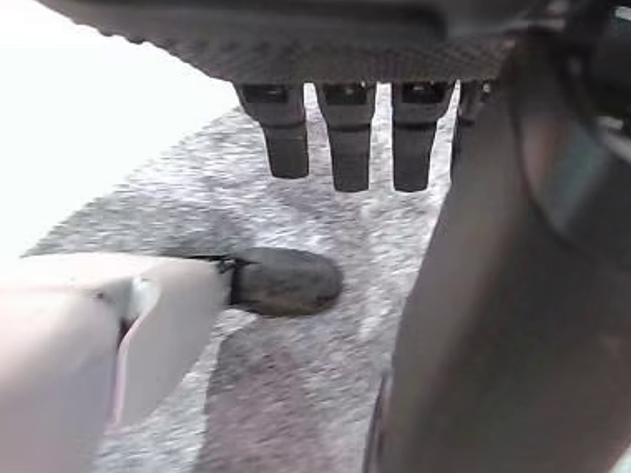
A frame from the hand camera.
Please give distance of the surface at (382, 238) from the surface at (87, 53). ~37.5 centimeters
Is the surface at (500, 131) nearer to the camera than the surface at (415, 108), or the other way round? The surface at (500, 131)
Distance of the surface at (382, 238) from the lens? ~54.8 centimeters
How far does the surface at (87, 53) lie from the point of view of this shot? ~56.1 centimeters
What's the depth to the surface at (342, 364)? ~54.6 centimeters
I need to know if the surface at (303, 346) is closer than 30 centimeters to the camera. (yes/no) No
